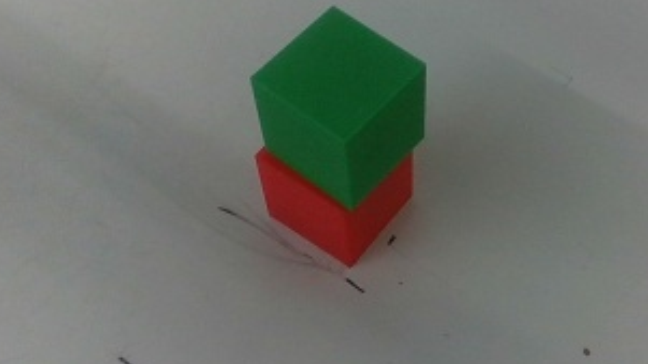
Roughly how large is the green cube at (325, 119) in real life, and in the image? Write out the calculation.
True size ≈ 6.7 cm
Edge pixels: (284, 161), (397, 48)
Size in the image = √((397 − 284)² + (161 − 48)²) = 160 px
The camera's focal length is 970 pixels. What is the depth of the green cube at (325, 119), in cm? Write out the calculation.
Distance = focal length × true size / size in the image = 970 × 6.7 / 160 = 40.6 cm
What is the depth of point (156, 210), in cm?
46.9
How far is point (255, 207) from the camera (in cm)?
46.8
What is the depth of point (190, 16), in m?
0.541
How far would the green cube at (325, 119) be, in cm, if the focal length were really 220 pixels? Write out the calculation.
Distance = focal length × true size / size in the image = 220 × 6.7 / 160 = 9.2 cm
